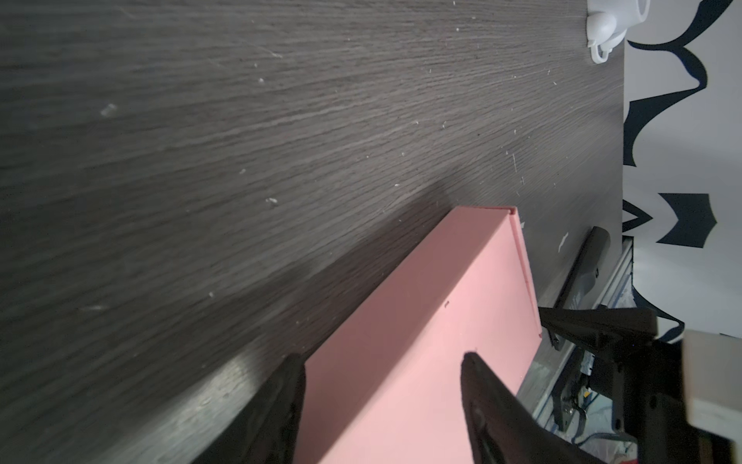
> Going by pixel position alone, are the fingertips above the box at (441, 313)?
No.
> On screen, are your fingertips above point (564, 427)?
Yes.
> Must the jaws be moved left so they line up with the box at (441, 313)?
No.
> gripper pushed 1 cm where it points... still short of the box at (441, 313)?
Yes.
